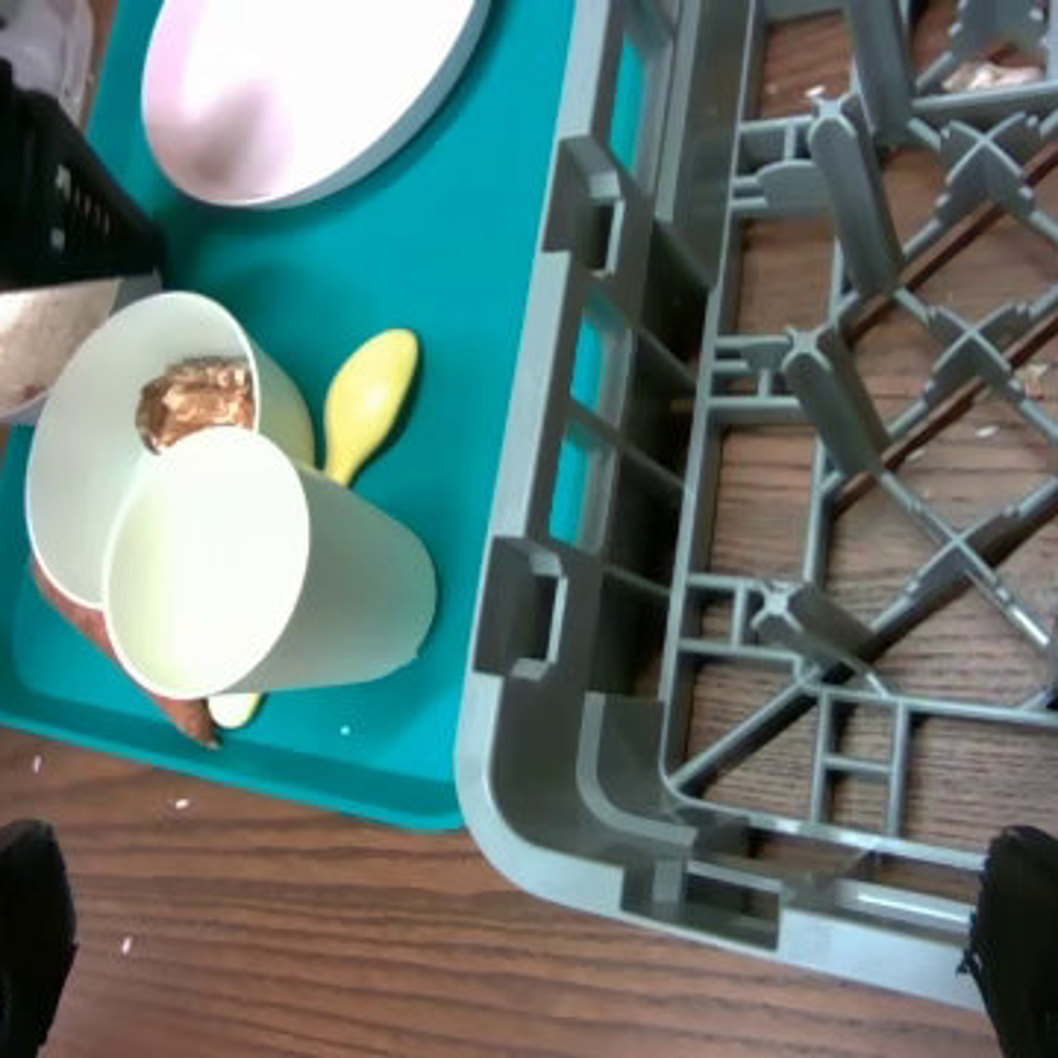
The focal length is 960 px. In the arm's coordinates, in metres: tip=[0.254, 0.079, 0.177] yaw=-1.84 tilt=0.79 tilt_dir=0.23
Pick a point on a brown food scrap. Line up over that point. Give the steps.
Brown food scrap: at (192, 398)
Going straight down, the gripper lands at: (818, 808)
Offset right in the picture: about -0.227 m
Offset up in the picture: about 0.149 m
Picture right, in the arm's axes = (cos(yaw), sin(yaw)) = (cos(-1.84), sin(-1.84)) = (-0.266, -0.964)
Picture up, in the arm's axes = (-sin(yaw), cos(yaw)) = (0.964, -0.266)
Move = offset right * picture right + offset up * picture up = -0.227 * (-0.266, -0.964) + 0.149 * (0.964, -0.266) = (0.204, 0.179) m
Target = tip + move = (0.254, 0.079) + (0.204, 0.179) = (0.458, 0.258) m
Length of the move = sqrt(0.204^2 + 0.179^2) = 0.271 m
Already lined up (within 0.02 m)? 0.271 >= 0.02, so no
